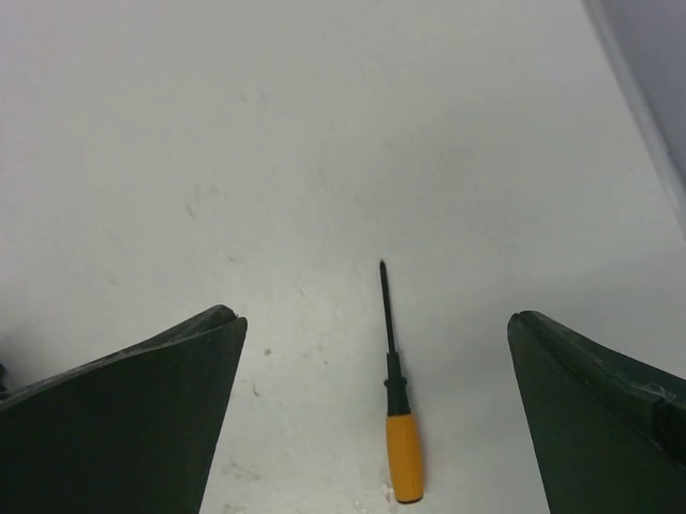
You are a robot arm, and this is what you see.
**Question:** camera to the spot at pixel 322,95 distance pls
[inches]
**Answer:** I'd say 14.3 inches.

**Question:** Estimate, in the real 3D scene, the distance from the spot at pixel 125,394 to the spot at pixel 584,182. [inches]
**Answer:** About 13.1 inches apart.

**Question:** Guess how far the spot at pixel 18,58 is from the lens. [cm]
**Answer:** 40.7 centimeters or so.

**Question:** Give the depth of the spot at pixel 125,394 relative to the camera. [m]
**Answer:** It's roughly 0.085 meters from the lens.

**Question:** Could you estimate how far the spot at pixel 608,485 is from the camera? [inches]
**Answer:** 3.1 inches or so.

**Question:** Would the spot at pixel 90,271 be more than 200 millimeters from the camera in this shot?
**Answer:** yes

